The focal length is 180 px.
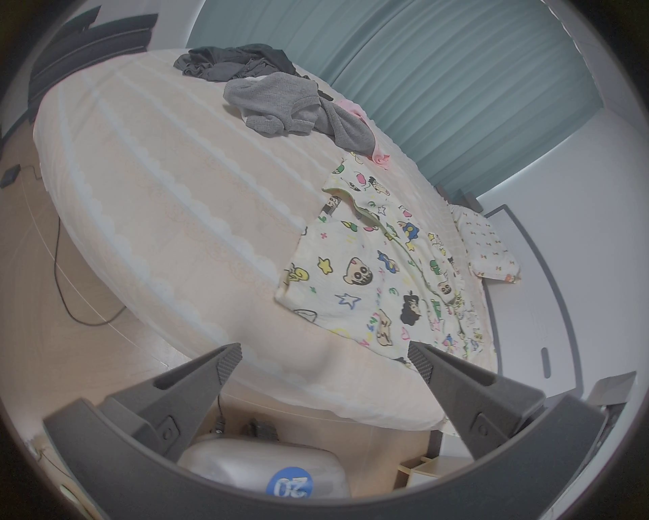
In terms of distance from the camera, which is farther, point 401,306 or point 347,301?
point 401,306

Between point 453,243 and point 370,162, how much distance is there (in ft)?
1.825

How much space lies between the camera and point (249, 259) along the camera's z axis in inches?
6.26

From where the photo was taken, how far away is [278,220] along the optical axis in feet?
0.649

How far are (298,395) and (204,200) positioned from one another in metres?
0.225

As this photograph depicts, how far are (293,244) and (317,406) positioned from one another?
196 mm

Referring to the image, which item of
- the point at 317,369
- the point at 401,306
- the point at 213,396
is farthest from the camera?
the point at 401,306

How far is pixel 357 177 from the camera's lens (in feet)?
1.140

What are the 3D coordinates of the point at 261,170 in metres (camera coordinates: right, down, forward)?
(-0.086, -0.124, 0.217)

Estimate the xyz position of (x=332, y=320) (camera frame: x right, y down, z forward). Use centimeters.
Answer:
(0.8, 6.2, 17.5)

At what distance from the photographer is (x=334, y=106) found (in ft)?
1.172

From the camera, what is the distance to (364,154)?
0.494 m

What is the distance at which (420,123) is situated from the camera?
1066mm

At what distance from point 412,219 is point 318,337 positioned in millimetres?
370

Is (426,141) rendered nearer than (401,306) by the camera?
No

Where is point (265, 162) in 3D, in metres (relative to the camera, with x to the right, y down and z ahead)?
(-0.086, -0.143, 0.228)

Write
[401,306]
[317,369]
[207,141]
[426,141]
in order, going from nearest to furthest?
1. [317,369]
2. [207,141]
3. [401,306]
4. [426,141]

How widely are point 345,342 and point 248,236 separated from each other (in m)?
0.151

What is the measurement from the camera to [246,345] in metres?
0.134

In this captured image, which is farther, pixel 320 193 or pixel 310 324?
pixel 320 193

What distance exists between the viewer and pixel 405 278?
0.292 metres

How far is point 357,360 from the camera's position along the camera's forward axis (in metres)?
0.180

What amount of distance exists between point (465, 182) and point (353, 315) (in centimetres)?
195.8
